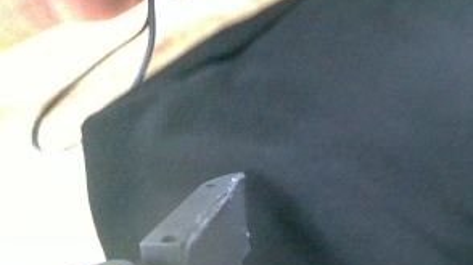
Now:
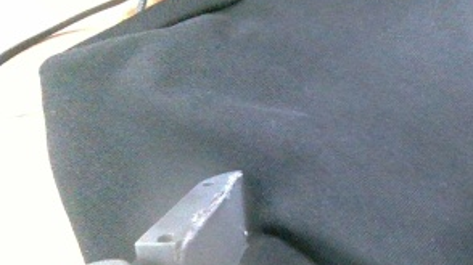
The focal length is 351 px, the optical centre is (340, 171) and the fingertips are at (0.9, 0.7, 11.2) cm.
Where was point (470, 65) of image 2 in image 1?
[451, 91]
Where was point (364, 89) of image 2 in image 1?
[352, 121]
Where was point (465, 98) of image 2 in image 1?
[447, 122]
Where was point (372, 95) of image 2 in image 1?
[359, 126]
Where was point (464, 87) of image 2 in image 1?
[445, 112]
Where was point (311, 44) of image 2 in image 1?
[305, 84]
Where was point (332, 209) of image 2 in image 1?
[328, 218]
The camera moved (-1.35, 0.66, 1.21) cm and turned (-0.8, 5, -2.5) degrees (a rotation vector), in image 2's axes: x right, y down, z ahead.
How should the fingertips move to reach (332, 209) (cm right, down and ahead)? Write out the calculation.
Same point in image 1: (328, 218)
Lens distortion: small
Corrected for the turn = (328, 218) rotated by (0.8, -5, 2.5) degrees = (295, 212)
Shift in x = 295 - 332 = -37 px
Pixels from centre = 295 - 340 = -45 px
Depth = (focal length * move right - pixels from centre * move ahead) / shift = (351 * (-1.35) - (-45) * 1.21) / (-37) = (-473.85 - (-54.45)) / (-37) = -419.4 / (-37) = 11.3 cm
Right of the camera = (x - centre x) * depth / focal length = (332 - 340) * 11.3 / 351 = -0.3 cm
Down from the camera = (y - centre y) * depth / focal length = (209 - 171) * 11.3 / 351 = 1.2 cm
Offset = (right, down, depth) - fingertips = (-0.3, 1.2, 11.3) - (0.9, 0.7, 11.2) = (-1.2, 0.5, 0.1) cm
Between the fingers? yes
